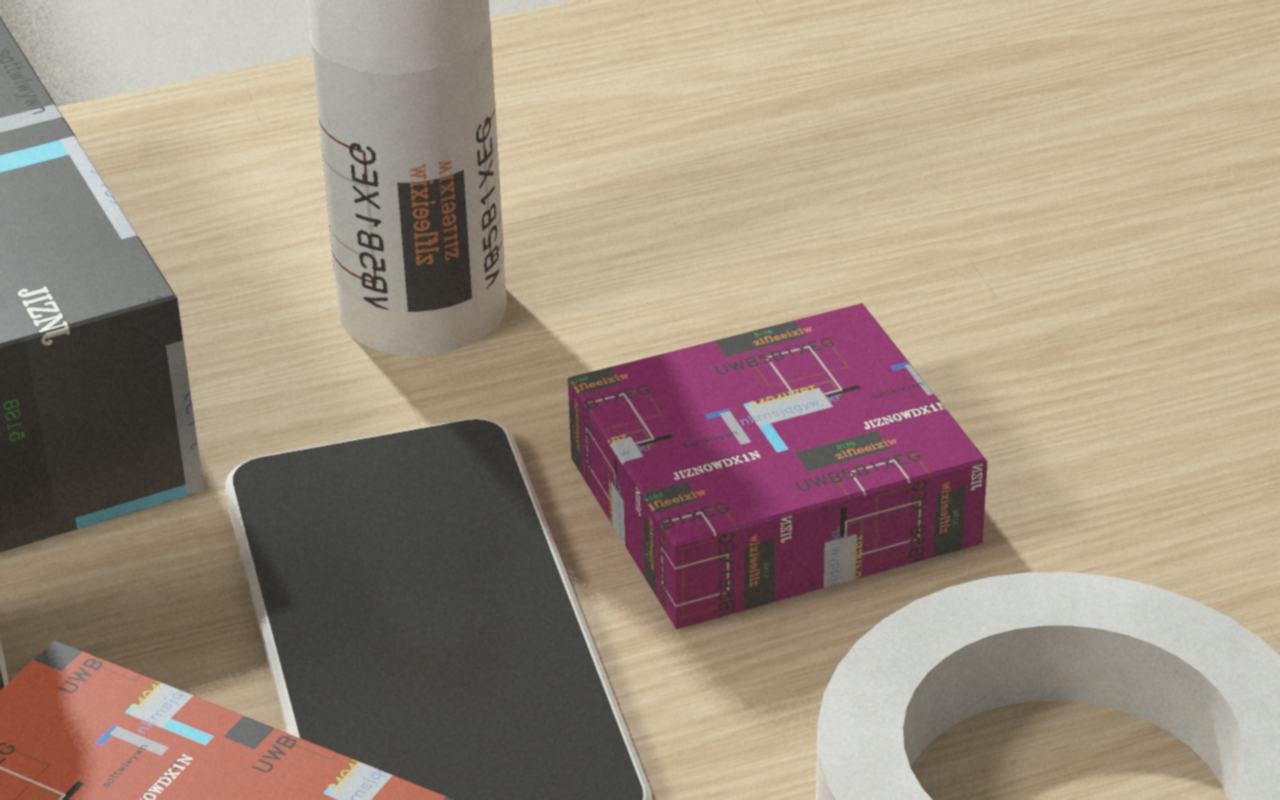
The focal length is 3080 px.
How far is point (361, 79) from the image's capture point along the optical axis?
0.798 m

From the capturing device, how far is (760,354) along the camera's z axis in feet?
2.626

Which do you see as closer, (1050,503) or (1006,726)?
(1006,726)

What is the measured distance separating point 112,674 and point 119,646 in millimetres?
104

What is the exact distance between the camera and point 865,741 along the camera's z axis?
0.691m

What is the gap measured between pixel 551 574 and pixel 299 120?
0.241 m

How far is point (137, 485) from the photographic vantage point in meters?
0.794

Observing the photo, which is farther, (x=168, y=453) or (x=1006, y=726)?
(x=168, y=453)

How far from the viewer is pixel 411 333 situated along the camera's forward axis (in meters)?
0.846

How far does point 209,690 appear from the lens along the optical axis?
2.441 feet

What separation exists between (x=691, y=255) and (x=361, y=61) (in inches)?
5.28

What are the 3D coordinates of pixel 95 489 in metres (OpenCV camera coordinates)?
(-0.139, 0.023, 0.788)

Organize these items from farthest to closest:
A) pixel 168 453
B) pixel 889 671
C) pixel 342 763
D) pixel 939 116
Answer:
pixel 939 116
pixel 168 453
pixel 889 671
pixel 342 763

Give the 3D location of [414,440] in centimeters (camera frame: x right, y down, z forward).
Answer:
(-5.9, 1.1, 80.7)

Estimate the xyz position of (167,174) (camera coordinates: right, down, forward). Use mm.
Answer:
(-142, -68, 926)

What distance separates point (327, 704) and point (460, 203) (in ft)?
0.528

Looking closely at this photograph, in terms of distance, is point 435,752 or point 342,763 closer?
point 342,763

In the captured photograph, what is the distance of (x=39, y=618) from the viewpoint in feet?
2.514

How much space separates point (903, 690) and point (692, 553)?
69mm

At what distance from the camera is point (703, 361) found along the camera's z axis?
798 millimetres

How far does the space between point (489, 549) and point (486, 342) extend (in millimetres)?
99

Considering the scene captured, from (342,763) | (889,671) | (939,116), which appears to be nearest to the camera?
(342,763)

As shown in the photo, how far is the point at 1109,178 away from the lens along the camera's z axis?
2.997 feet
